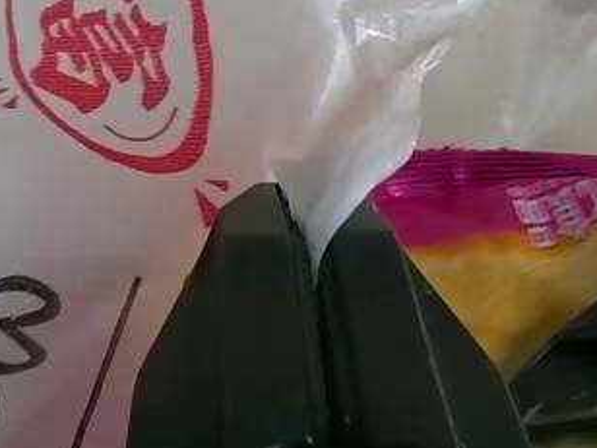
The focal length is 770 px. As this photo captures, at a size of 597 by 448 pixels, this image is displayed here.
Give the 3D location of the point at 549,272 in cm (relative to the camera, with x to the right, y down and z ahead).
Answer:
(4.0, 0.7, 12.8)

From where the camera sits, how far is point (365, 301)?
7.0 cm

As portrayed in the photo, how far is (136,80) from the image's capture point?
127mm

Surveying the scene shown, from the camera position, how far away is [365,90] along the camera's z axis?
0.340 ft

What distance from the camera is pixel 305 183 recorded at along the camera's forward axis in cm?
8.5

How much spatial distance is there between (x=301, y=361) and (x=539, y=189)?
0.082 m

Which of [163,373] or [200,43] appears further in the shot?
[200,43]

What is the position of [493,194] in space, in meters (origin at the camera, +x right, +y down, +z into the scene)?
(0.032, -0.005, 0.130)

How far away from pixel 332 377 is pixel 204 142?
60mm

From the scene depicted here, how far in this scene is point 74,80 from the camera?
12.9cm

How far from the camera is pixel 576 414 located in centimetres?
11.8

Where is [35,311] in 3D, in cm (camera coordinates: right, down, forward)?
(-3.6, 1.2, 10.4)

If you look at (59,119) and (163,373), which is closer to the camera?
(163,373)

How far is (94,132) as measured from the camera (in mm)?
123

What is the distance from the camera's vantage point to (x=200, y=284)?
0.071m

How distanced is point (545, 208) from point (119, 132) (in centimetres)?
7.1

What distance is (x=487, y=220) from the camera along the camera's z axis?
127mm

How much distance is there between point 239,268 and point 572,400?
69 mm

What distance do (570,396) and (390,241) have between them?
0.187ft
